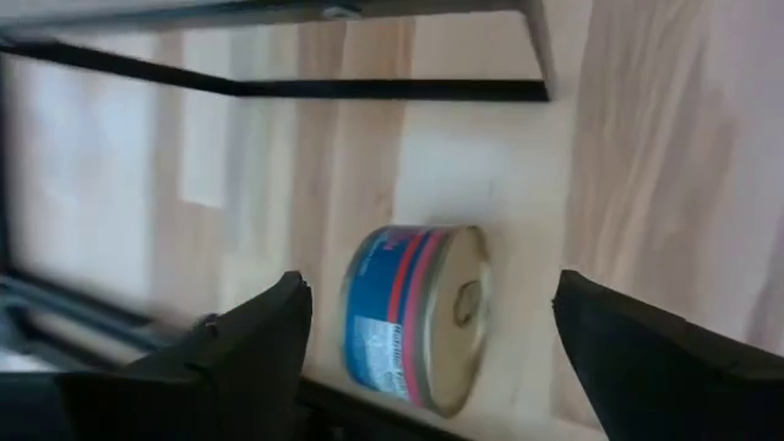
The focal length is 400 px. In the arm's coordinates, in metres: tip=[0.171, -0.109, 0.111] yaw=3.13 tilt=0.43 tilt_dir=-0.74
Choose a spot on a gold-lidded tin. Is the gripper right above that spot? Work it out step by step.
Gold-lidded tin: pixel (414, 282)
Spot straight below the gripper: (479, 250)
Error right in the picture ≈ -0.023 m
Error up in the picture ≈ -0.009 m
Picture right, in the arm's axes = (cos(yaw), sin(yaw)) = (cos(3.13), sin(3.13)) = (-1.000, 0.012)
Picture up, in the arm's axes = (-sin(yaw), cos(yaw)) = (-0.012, -1.000)
Move = error right * picture right + error up * picture up = -0.023 * (-1.000, 0.012) + (-0.009) * (-0.012, -1.000) = (0.023, 0.009) m
New position = tip + move = (0.171, -0.109) + (0.023, 0.009) = (0.194, -0.100) m
Length of the move = sqrt(0.023^2 + 0.009^2) = 0.025 m
Lined up (within 0.02 m)? 0.025 >= 0.02, so no
